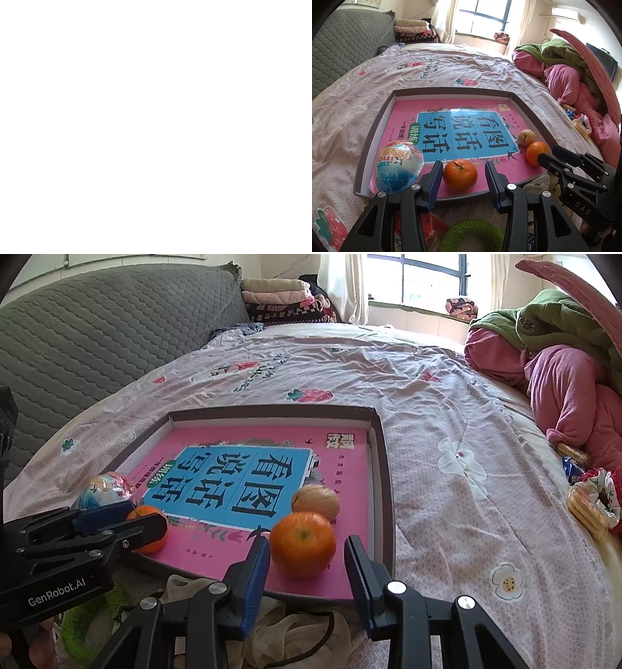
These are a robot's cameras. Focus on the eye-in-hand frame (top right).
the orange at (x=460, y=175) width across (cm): 4
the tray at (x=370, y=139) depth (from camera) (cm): 13
